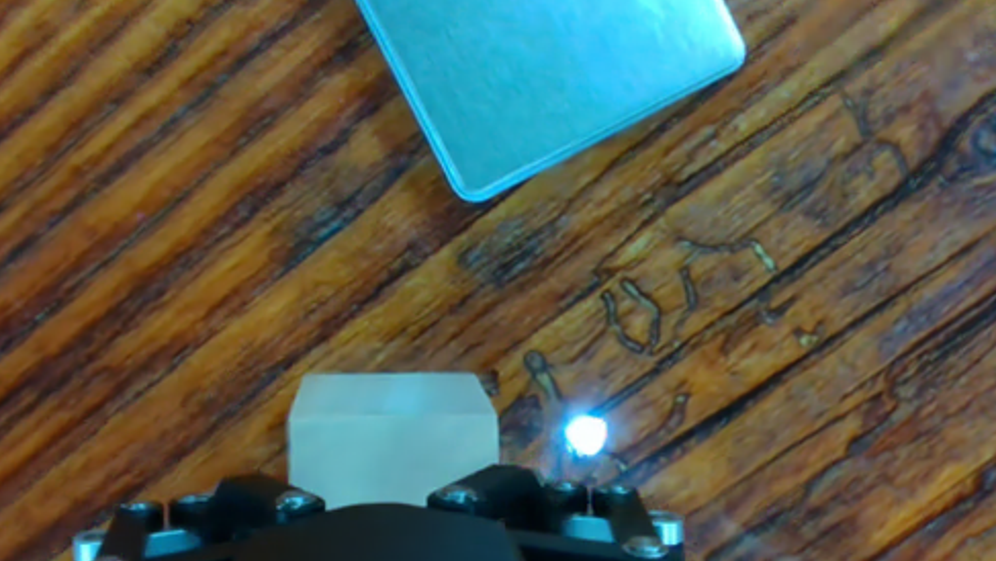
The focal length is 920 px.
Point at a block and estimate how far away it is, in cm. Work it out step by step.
Position in the image: (389, 430)
Edges: (288, 441), (497, 438)
Span in the image = sqrt((497 - 288)^2 + (441 - 438)^2) = 209 px
Physical span ≈ 5.3 cm
Distance = focal length * physical span / span in the image = 920 * 5.3 / 209 = 23.3 cm
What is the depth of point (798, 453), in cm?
32.3
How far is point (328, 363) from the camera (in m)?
0.32
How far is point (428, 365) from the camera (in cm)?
31.9
